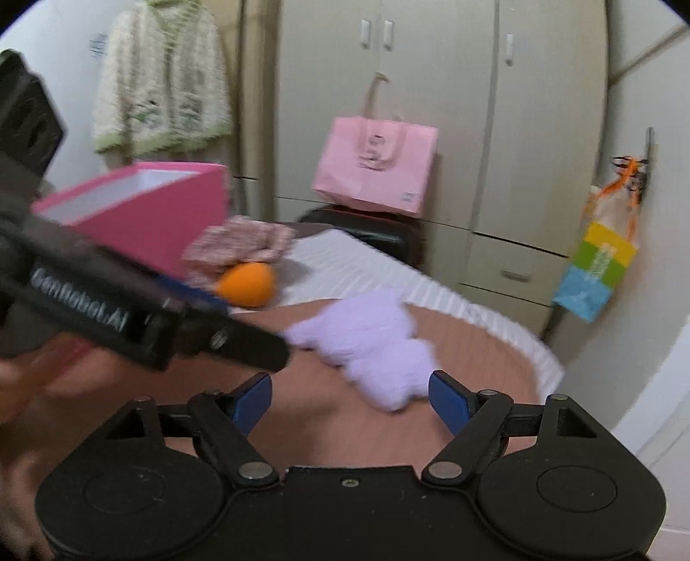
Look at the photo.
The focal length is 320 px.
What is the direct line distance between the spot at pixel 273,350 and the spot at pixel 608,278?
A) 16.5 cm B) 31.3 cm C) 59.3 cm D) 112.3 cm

C)

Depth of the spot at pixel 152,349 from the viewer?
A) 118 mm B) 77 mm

B)

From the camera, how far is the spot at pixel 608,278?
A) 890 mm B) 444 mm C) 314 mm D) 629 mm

B)

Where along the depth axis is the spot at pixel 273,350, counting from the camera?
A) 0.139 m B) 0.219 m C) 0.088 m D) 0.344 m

A)

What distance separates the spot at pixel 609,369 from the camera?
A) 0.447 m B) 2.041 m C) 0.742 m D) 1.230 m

A)

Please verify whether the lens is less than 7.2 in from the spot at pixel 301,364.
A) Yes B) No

B)

